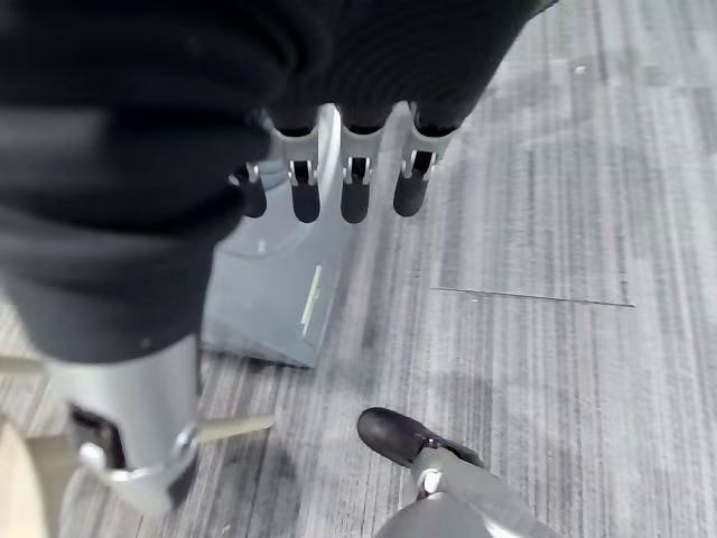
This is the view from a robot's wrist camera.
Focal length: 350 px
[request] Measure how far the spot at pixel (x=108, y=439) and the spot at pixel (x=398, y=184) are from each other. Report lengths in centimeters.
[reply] 14 centimeters.
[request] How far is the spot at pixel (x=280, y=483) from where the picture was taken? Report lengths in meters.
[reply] 0.55 meters.
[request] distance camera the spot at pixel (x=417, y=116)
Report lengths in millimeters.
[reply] 104 millimeters.
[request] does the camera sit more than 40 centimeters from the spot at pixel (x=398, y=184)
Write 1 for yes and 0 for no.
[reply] 0
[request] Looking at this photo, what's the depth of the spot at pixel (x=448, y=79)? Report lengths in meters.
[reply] 0.07 meters.
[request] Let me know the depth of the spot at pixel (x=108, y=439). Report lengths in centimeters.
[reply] 9 centimeters.
